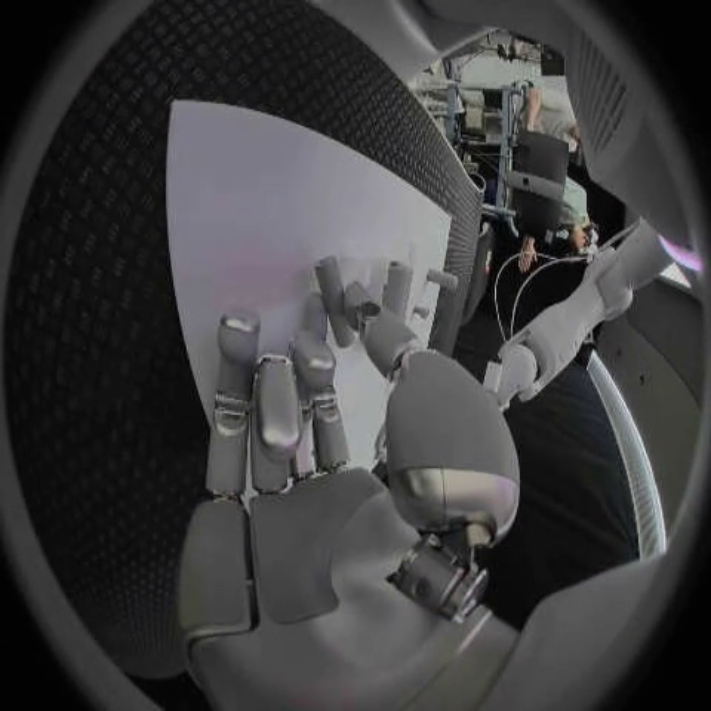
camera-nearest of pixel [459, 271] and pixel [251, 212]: pixel [251, 212]
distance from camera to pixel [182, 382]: 8.3 cm
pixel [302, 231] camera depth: 10.9 cm
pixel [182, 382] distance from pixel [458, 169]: 45.6 cm
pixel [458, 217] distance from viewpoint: 33.4 cm
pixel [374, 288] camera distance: 18.0 cm
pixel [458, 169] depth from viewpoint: 28.0 cm
